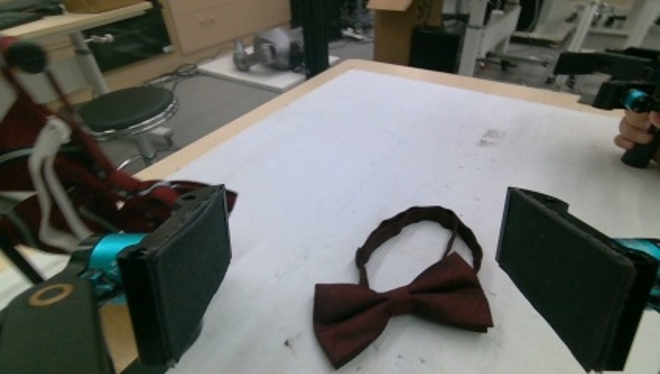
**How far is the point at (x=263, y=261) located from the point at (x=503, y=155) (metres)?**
Roughly 0.302 metres

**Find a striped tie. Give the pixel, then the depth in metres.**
I don't see the striped tie anywhere in the frame.

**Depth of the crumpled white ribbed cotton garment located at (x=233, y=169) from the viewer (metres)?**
No crumpled white ribbed cotton garment in view, so I can't say.

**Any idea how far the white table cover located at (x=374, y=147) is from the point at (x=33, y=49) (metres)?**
Roughly 0.334 metres

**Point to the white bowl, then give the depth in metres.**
The camera can't see the white bowl from here.

